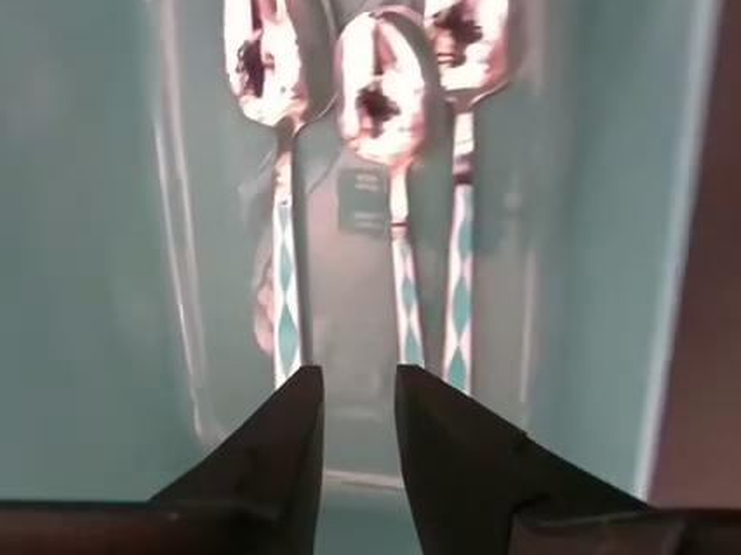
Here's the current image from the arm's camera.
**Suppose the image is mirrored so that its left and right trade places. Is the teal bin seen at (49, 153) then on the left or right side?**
right

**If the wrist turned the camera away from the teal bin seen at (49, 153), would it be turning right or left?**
right

